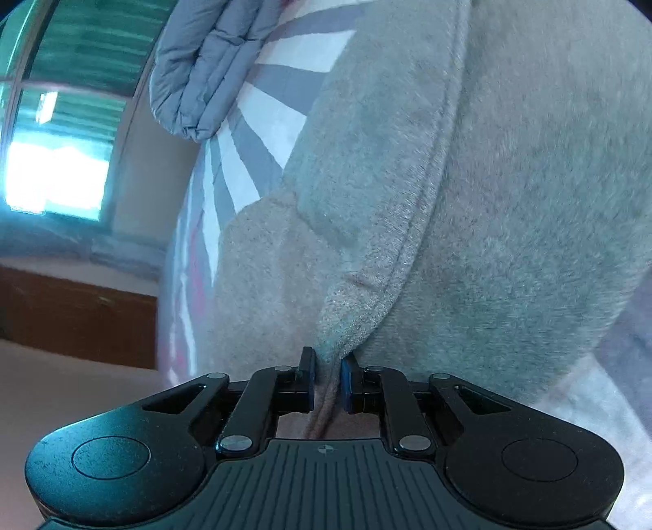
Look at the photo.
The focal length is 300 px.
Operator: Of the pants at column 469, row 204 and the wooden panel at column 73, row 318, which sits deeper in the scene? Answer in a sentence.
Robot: The wooden panel sits farther back.
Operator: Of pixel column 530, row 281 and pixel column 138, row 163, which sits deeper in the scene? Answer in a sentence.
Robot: Pixel column 138, row 163 sits farther back.
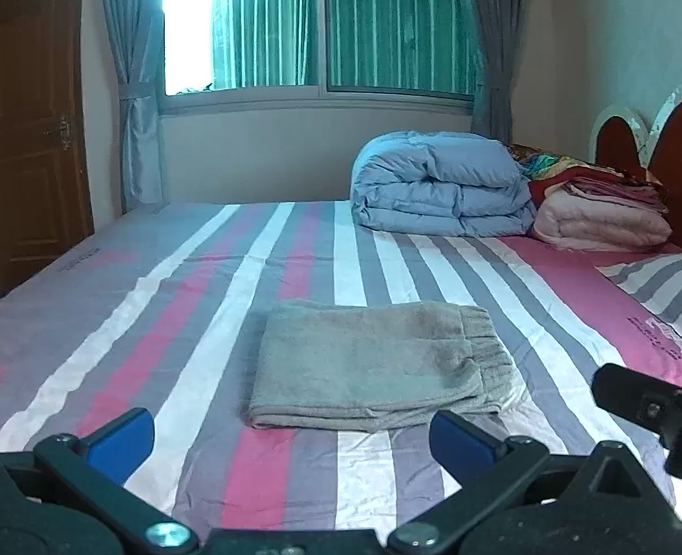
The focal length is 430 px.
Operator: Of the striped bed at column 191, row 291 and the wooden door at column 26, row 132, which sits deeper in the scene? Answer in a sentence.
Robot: The wooden door sits farther back.
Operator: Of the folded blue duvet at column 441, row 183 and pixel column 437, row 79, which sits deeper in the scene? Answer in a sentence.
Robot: Pixel column 437, row 79 sits farther back.
